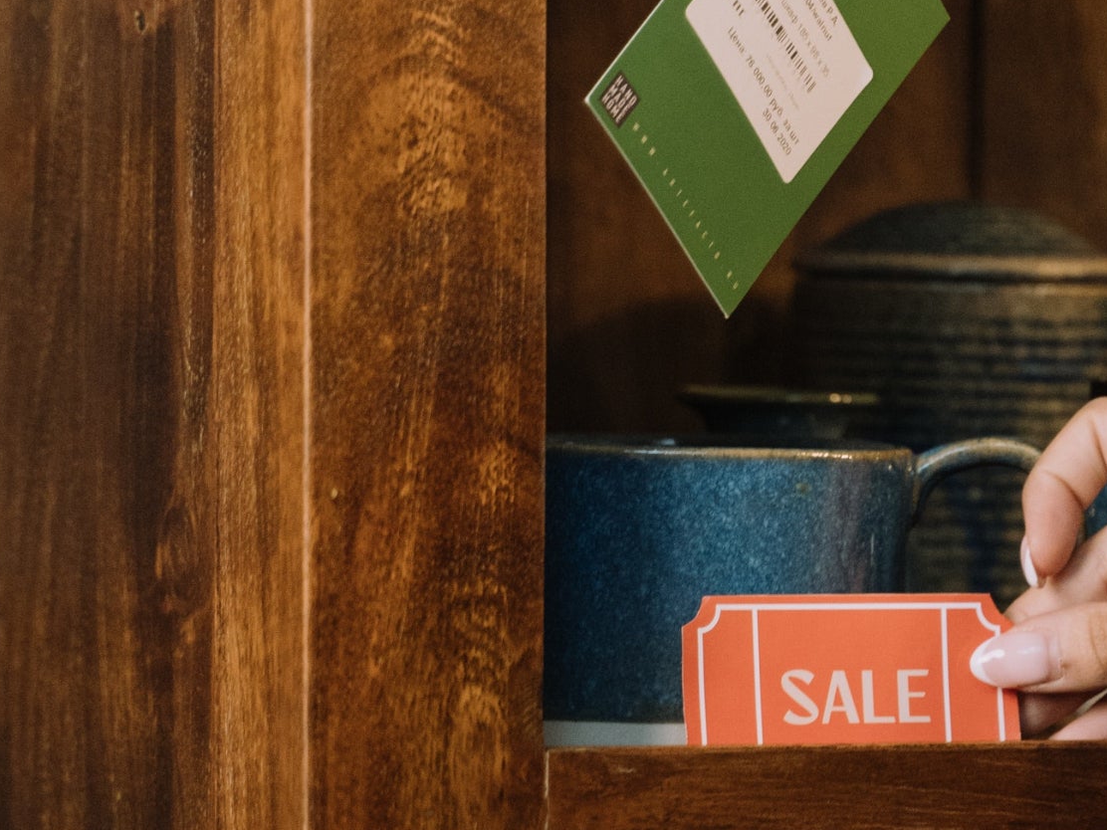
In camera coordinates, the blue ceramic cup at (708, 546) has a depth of sixty-two centimetres.
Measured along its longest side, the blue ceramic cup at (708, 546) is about twelve centimetres.
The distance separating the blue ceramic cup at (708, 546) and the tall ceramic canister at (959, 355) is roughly sixteen centimetres.
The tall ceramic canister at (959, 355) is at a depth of seventy-five centimetres.
